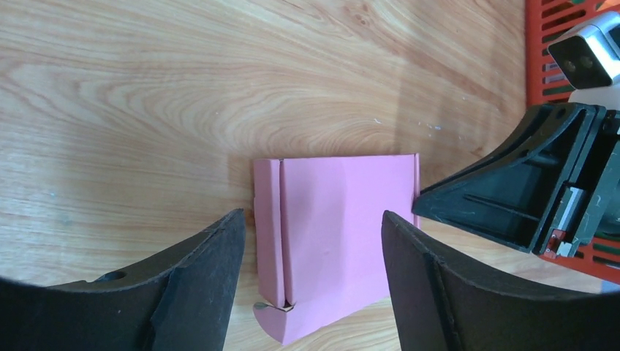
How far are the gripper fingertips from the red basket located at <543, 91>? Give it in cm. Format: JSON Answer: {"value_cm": 38.0}
